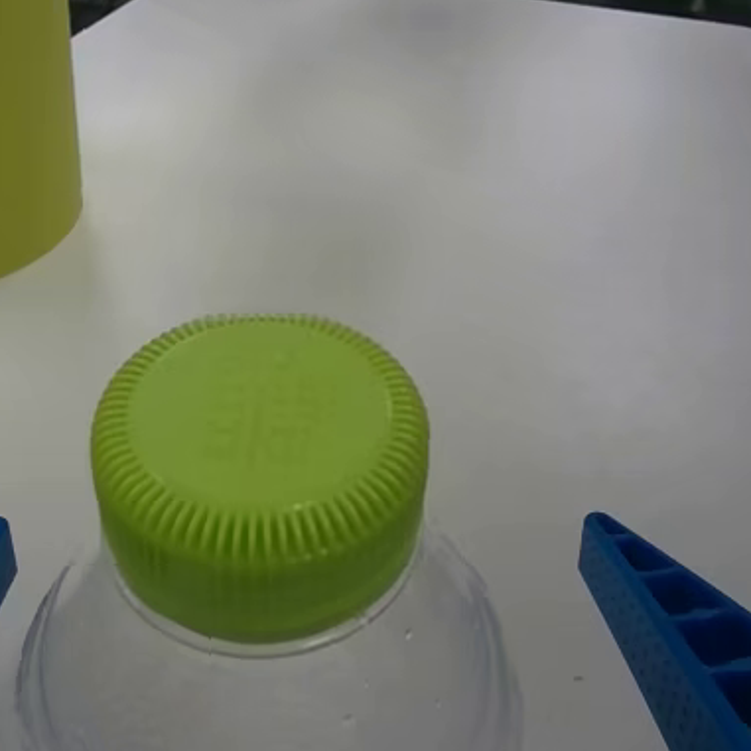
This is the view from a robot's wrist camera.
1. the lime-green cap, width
29 mm
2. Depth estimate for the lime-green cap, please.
65 mm
